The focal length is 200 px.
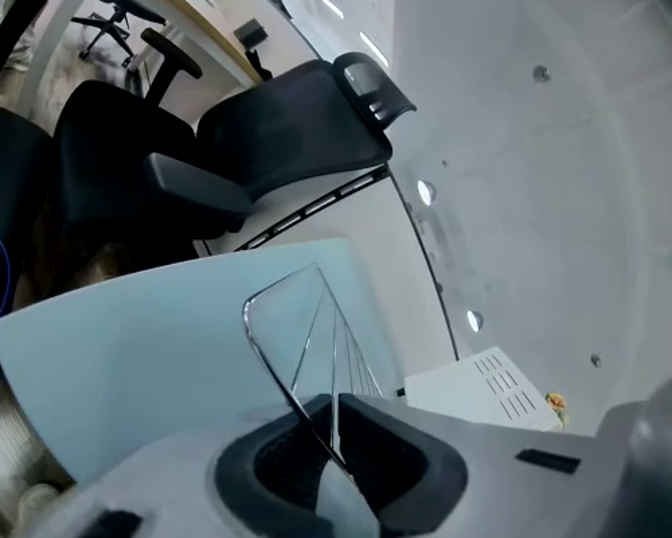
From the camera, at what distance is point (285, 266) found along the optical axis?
190 mm

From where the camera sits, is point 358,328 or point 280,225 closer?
point 358,328

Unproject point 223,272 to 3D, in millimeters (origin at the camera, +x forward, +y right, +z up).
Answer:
(111, -67, -1)

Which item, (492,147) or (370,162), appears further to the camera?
(492,147)

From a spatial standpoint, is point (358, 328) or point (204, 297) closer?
point (204, 297)

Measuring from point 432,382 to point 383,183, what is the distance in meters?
0.661

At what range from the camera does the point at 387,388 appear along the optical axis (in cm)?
36.3

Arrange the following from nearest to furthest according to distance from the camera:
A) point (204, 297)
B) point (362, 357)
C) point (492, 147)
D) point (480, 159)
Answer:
point (204, 297) < point (362, 357) < point (492, 147) < point (480, 159)

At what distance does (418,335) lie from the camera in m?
0.785

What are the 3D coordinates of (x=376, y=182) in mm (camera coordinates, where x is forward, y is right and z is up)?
(728, 151, 324)

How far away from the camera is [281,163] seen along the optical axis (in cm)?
55.6

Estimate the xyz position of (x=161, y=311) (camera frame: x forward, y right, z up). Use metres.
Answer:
(0.065, -0.071, -0.015)

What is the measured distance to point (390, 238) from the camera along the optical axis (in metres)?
0.751

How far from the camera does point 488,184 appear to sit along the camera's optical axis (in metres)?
3.040

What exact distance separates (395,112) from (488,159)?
3.452 m

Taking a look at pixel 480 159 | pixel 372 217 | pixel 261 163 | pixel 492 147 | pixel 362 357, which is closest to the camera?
pixel 362 357

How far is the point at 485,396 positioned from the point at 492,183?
399.0 centimetres

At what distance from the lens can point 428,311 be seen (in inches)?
30.19

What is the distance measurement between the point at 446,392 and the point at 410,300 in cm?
45.7

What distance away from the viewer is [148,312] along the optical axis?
59mm

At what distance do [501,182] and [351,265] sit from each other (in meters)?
3.712

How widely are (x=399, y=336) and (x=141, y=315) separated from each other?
86.0cm

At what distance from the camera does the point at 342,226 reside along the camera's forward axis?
2.557 feet
